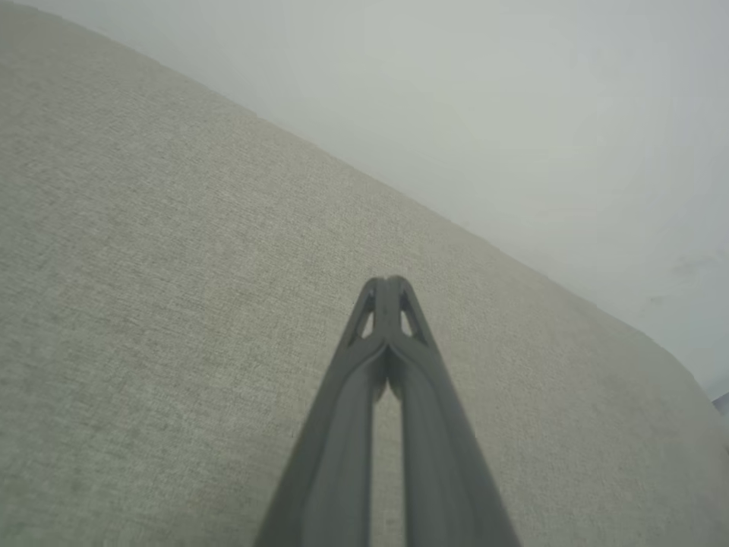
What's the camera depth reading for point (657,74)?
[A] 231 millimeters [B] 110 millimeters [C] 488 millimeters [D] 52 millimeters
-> [C] 488 millimeters
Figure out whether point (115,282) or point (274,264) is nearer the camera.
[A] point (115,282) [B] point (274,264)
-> [A] point (115,282)
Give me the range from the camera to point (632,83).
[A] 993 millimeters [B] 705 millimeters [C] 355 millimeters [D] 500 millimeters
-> [D] 500 millimeters
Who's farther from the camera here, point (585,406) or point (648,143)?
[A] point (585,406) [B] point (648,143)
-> [B] point (648,143)
